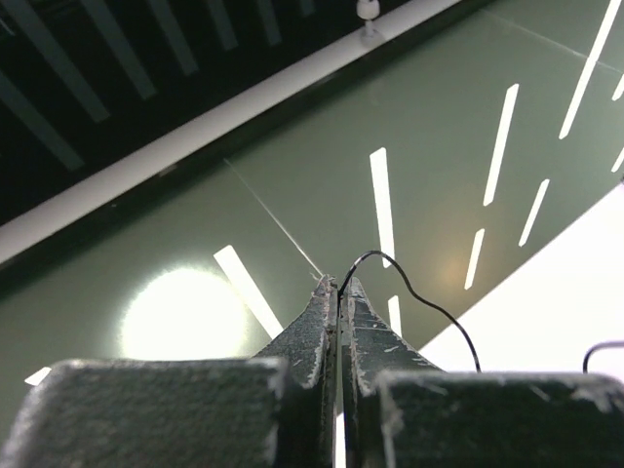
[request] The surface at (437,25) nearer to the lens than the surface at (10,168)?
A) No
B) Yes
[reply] A
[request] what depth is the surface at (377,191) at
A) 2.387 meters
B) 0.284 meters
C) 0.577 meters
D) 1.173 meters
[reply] D
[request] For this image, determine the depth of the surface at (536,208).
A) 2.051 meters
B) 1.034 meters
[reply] B
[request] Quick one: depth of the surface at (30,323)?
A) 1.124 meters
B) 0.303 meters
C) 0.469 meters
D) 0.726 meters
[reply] A
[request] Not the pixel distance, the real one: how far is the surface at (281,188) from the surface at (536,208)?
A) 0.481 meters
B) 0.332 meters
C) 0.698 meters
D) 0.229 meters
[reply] C
